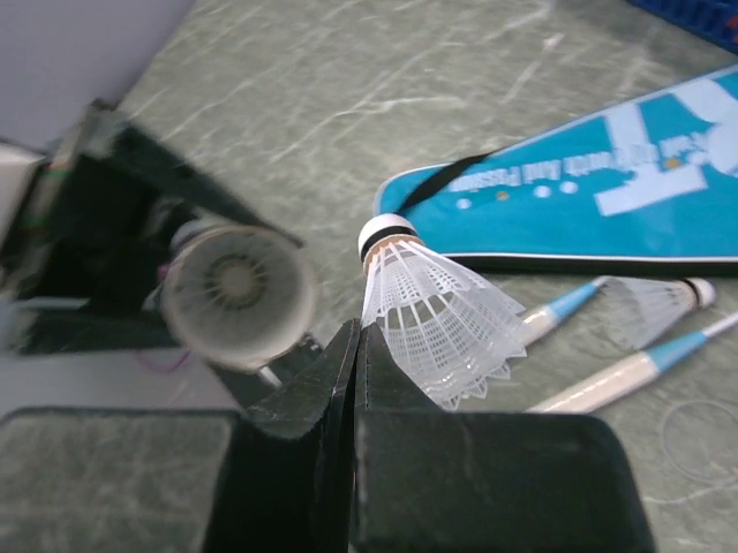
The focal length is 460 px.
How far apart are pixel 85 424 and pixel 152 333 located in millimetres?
223

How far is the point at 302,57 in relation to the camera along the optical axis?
0.600 meters

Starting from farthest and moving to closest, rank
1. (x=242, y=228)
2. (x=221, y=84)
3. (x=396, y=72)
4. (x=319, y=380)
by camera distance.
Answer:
(x=221, y=84)
(x=396, y=72)
(x=242, y=228)
(x=319, y=380)

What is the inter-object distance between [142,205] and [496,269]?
32.8cm

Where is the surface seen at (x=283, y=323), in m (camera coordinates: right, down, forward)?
(-0.048, 0.025, 0.230)

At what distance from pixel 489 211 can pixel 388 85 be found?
0.213 metres

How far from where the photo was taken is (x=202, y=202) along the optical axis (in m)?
0.235

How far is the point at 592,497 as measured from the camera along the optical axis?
0.030 meters

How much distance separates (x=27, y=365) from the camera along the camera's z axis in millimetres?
667

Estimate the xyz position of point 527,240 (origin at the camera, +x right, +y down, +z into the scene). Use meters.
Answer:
(0.142, -0.032, 0.429)

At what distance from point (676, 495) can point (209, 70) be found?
2.444 feet

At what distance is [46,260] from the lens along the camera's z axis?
0.206 meters

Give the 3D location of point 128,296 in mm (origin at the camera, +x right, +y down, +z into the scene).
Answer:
(-144, 13, 261)

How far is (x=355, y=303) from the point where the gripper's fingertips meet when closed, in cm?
35.9

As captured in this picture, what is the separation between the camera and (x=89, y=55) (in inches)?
26.45

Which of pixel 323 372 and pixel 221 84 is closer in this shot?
pixel 323 372

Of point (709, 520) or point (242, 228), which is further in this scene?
point (709, 520)

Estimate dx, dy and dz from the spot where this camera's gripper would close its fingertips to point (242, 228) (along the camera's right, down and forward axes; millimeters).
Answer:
(-58, -40, 62)

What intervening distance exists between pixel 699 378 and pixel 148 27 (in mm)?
851

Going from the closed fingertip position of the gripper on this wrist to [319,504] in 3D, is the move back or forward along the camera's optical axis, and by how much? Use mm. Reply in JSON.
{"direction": "back", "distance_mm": 89}

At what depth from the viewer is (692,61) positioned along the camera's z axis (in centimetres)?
43.4

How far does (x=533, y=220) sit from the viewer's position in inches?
17.18

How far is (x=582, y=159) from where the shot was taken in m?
0.431

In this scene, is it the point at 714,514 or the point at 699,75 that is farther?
the point at 699,75

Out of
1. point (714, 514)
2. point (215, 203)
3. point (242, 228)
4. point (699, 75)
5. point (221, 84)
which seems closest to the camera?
point (242, 228)

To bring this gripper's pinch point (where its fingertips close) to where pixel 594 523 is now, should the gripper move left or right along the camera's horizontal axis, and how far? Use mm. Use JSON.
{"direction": "right", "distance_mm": 19}
